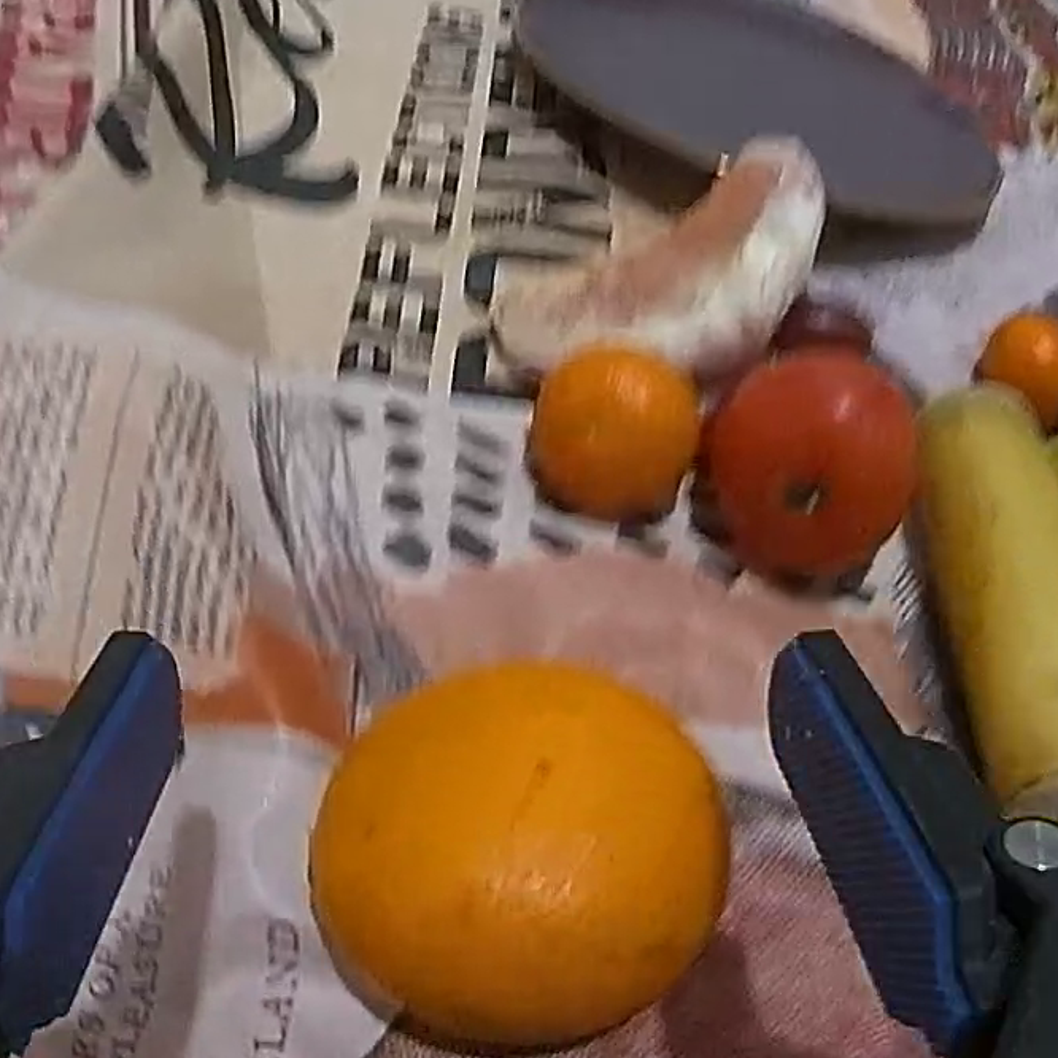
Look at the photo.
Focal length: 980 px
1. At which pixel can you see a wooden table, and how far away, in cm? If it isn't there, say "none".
none
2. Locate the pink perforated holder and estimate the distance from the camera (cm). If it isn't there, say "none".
none
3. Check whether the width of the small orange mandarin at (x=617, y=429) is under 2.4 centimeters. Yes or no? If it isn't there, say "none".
no
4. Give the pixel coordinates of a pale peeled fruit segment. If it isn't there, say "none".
(x=677, y=275)
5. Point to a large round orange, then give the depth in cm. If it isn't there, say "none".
(x=521, y=855), 12 centimeters
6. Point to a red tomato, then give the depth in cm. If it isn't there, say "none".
(x=815, y=461), 19 centimeters
